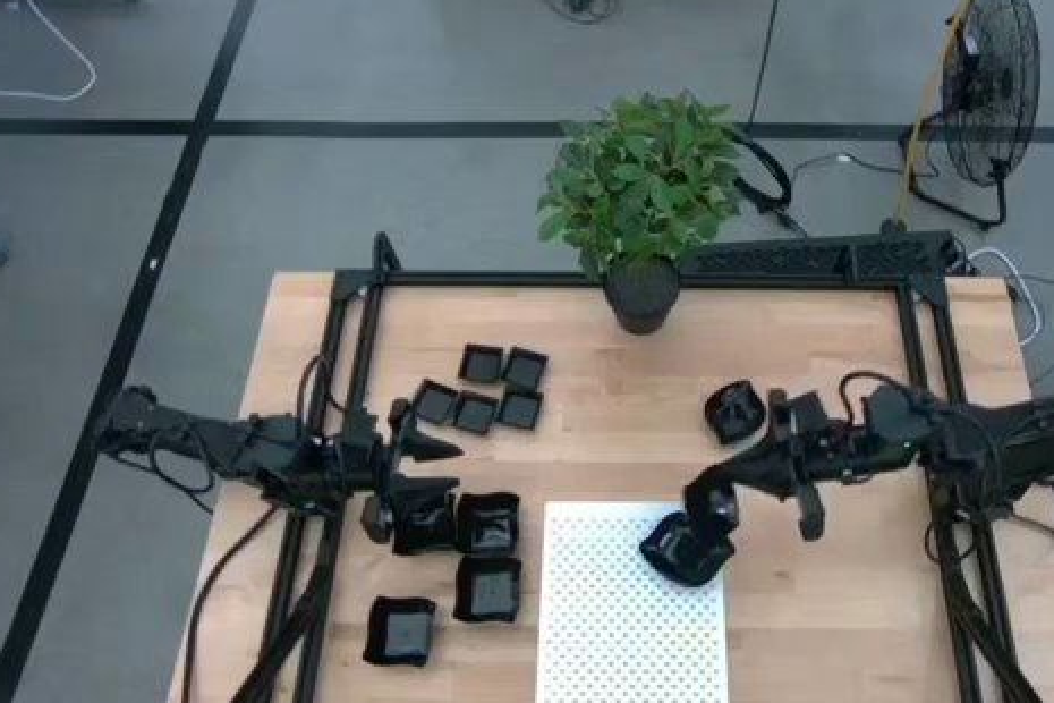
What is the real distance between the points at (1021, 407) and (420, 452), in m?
0.680
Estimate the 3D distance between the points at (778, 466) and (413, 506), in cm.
42.7
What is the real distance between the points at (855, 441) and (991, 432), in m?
0.138
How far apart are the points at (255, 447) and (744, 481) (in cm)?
53.0
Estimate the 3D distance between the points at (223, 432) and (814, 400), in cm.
69.3
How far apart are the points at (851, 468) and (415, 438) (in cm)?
50.5
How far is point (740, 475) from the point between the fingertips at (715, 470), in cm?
2.7
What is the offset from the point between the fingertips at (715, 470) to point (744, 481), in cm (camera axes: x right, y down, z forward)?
3.2, 1.2, -0.1
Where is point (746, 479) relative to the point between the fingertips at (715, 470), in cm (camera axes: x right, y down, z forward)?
3.4, 0.9, -0.5
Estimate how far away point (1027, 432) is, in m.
0.733
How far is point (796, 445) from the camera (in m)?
0.805
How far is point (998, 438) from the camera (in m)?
0.743
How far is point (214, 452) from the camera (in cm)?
85.9
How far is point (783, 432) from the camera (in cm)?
78.7
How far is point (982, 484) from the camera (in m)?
0.897
